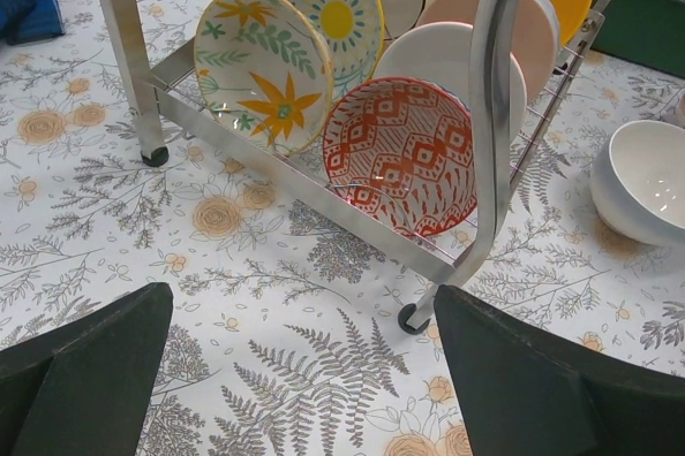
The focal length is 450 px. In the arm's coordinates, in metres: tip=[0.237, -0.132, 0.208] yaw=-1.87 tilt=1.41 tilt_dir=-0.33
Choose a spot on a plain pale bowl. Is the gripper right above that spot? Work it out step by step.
Plain pale bowl: at (634, 149)
Spot straight below the gripper: (264, 403)
Error right in the image ≈ 0.330 m
Error up in the image ≈ 0.225 m
Image right, in the arm's axes = (cos(yaw), sin(yaw)) = (cos(-1.87), sin(-1.87)) = (-0.295, -0.956)
Image up, in the arm's axes = (-sin(yaw), cos(yaw)) = (0.956, -0.295)
Move = error right × image right + error up × image up = 0.330 × (-0.295, -0.956) + 0.225 × (0.956, -0.295) = (0.118, -0.382) m
Goal = tip + move = (0.237, -0.132) + (0.118, -0.382) = (0.355, -0.514) m
Length of the move = √(0.118² + (-0.382)²) = 0.400 m
Lined up (within 0.02 m)? 0.400 ≥ 0.02, so no
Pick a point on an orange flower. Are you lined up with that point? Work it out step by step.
Orange flower: at (284, 109)
Spot straight below the gripper: (264, 403)
Error right in the image ≈ 0.002 m
Error up in the image ≈ 0.222 m
Image right, in the arm's axes = (cos(yaw), sin(yaw)) = (cos(-1.87), sin(-1.87)) = (-0.295, -0.956)
Image up, in the arm's axes = (-sin(yaw), cos(yaw)) = (0.956, -0.295)
Move = error right × image right + error up × image up = 0.002 × (-0.295, -0.956) + 0.222 × (0.956, -0.295) = (0.212, -0.067) m
Goal = tip + move = (0.237, -0.132) + (0.212, -0.067) = (0.449, -0.199) m
Length of the move = √(0.212² + (-0.067)²) = 0.222 m
Lined up (within 0.02 m)? 0.222 ≥ 0.02, so no
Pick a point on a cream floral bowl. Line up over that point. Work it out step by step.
Cream floral bowl: at (263, 68)
Spot straight below the gripper: (264, 403)
Error right in the image ≈ -0.018 m
Error up in the image ≈ 0.247 m
Image right, in the arm's axes = (cos(yaw), sin(yaw)) = (cos(-1.87), sin(-1.87)) = (-0.295, -0.956)
Image up, in the arm's axes = (-sin(yaw), cos(yaw)) = (0.956, -0.295)
Move = error right × image right + error up × image up = -0.018 × (-0.295, -0.956) + 0.247 × (0.956, -0.295) = (0.241, -0.056) m
Goal = tip + move = (0.237, -0.132) + (0.241, -0.056) = (0.478, -0.188) m
Length of the move = √(0.241² + (-0.056)²) = 0.247 m
Lined up before moving (within 0.02 m)? 0.247 ≥ 0.02, so no
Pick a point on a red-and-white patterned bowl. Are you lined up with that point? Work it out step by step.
Red-and-white patterned bowl: at (399, 133)
Spot straight below the gripper: (264, 403)
Error right in the image ≈ 0.084 m
Error up in the image ≈ 0.176 m
Image right, in the arm's axes = (cos(yaw), sin(yaw)) = (cos(-1.87), sin(-1.87)) = (-0.295, -0.956)
Image up, in the arm's axes = (-sin(yaw), cos(yaw)) = (0.956, -0.295)
Move = error right × image right + error up × image up = 0.084 × (-0.295, -0.956) + 0.176 × (0.956, -0.295) = (0.143, -0.132) m
Goal = tip + move = (0.237, -0.132) + (0.143, -0.132) = (0.380, -0.264) m
Length of the move = √(0.143² + (-0.132)²) = 0.195 m
Lined up (within 0.02 m)? 0.195 ≥ 0.02, so no
